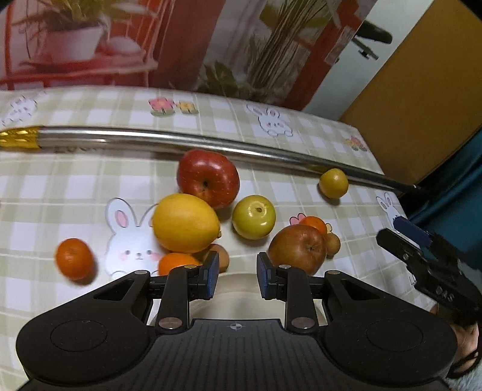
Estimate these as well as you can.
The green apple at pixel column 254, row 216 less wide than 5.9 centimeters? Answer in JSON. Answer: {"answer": true}
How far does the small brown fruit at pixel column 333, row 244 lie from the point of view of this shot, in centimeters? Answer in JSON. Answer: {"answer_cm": 26.5}
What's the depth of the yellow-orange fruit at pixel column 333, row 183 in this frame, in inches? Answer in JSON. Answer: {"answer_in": 12.3}
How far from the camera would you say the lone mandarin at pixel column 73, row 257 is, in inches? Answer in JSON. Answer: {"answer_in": 5.7}
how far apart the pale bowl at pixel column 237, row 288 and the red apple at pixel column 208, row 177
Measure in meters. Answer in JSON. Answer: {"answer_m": 0.109}
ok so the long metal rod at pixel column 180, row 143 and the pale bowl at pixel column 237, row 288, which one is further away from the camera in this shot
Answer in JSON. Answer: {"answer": "long metal rod"}
